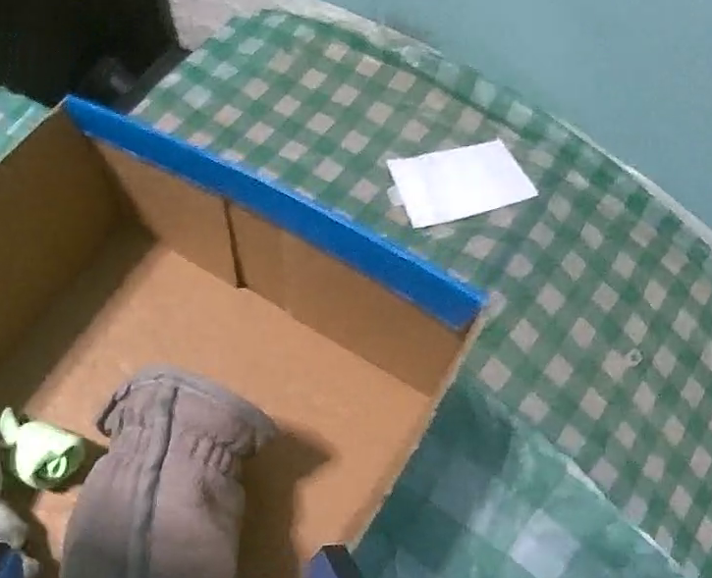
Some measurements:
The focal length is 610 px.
(1) Given the point at (331, 52) and the point at (199, 222), return the one farther from the camera. Use a full sentence.
Solution: Looking at the point at (331, 52) and the point at (199, 222), the one further back is the point at (331, 52).
(2) The point at (555, 346) vs the point at (308, 457): is the first one farther from the camera? (Y/N)
Solution: Y
(3) From the point at (199, 222), how far is the point at (555, 346)? Use a full sentence.
Solution: The straight-line distance between the point at (199, 222) and the point at (555, 346) is 53.6cm.
(4) I'm trying to tell which is farther from the camera, the point at (549, 89) or the point at (447, 493). Use a full sentence.
Solution: Of the point at (549, 89) and the point at (447, 493), the one sitting further away is the point at (549, 89).
(5) distance from camera to the point at (507, 76)? Use a full sentence.
Solution: Looking through the camera, the point at (507, 76) is about 84.4cm away.
